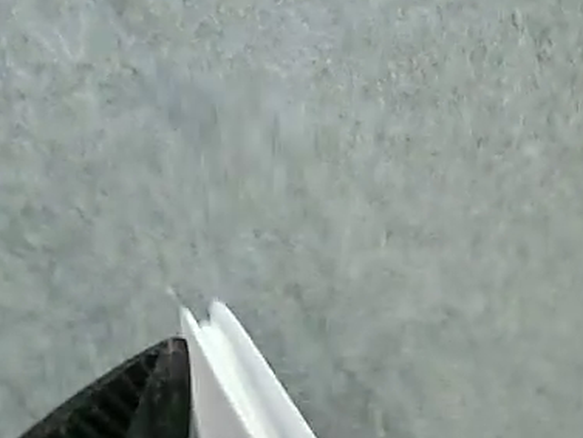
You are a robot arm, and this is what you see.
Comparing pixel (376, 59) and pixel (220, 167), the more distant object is pixel (376, 59).
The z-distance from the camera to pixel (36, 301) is 27 centimetres.
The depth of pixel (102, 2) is 30 centimetres.
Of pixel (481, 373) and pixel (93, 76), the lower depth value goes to pixel (93, 76).
